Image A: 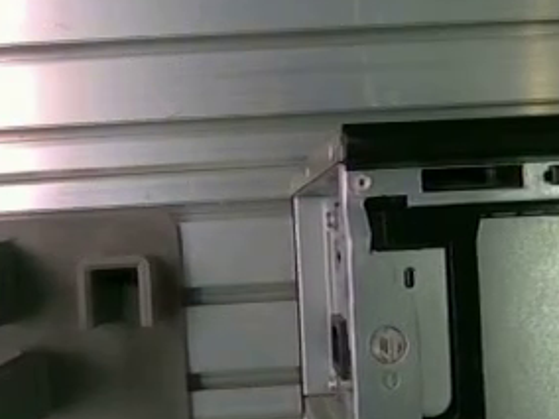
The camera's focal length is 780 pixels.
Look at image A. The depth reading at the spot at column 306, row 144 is 370 mm.
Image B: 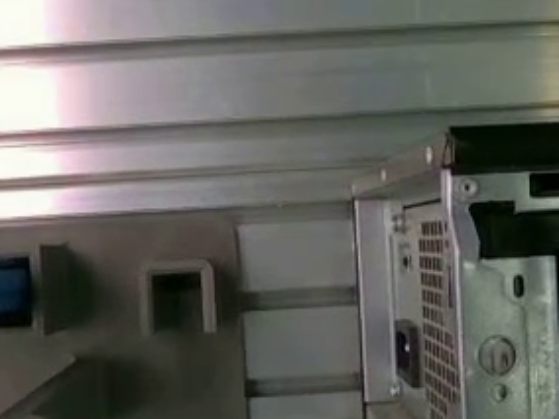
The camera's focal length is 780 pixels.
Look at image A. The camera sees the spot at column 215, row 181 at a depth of 367 mm.
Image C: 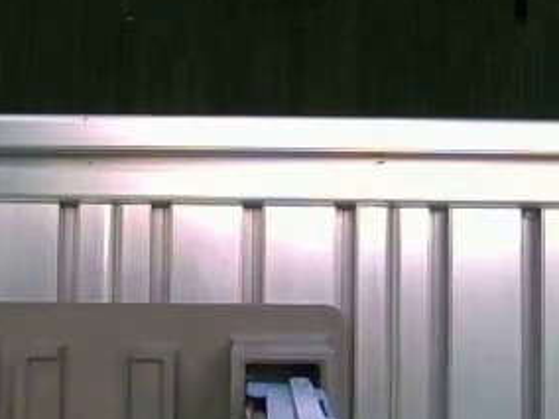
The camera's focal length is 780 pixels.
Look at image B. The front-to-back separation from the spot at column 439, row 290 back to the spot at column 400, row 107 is 97 mm.
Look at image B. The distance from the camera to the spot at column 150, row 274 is 313 mm.
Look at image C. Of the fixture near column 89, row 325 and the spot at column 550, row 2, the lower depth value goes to the fixture near column 89, row 325.
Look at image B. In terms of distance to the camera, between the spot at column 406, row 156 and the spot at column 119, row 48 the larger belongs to the spot at column 119, row 48.
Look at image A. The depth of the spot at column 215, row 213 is 366 mm.
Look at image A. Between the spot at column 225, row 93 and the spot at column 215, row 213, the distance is 57 mm.
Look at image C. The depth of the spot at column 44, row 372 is 311 mm.
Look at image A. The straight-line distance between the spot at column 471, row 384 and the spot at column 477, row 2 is 233 mm.
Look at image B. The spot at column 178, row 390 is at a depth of 349 mm.
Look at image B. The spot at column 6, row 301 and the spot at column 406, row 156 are 158 mm apart.
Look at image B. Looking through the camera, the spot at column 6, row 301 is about 288 mm away.
